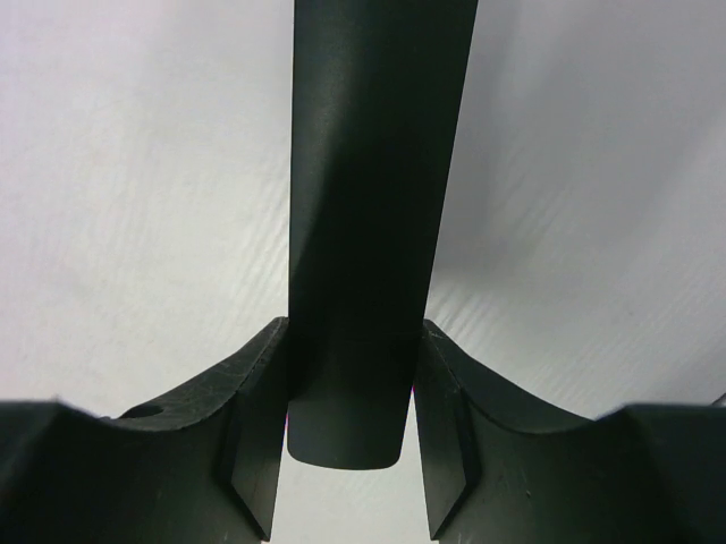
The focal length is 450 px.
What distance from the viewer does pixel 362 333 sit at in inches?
4.84

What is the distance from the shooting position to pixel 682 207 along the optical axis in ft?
0.482

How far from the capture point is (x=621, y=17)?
13.2cm

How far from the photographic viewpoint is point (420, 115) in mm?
100

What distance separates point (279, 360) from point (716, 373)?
0.163 m

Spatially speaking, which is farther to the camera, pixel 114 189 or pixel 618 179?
pixel 114 189

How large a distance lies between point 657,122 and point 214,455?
6.12 inches

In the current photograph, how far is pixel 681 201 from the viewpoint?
146 millimetres

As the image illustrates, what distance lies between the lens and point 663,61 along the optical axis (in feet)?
0.438

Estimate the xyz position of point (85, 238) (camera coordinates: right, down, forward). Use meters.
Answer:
(-0.120, -0.014, 0.192)

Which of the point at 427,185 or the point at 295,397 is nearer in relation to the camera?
the point at 427,185

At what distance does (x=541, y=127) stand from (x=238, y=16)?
0.108 metres

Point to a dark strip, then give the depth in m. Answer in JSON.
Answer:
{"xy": [363, 170], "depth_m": 0.105}

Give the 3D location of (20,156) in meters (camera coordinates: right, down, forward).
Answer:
(-0.141, -0.047, 0.184)

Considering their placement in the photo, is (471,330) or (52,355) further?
(52,355)

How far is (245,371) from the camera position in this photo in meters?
0.095

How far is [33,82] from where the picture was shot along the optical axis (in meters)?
0.171
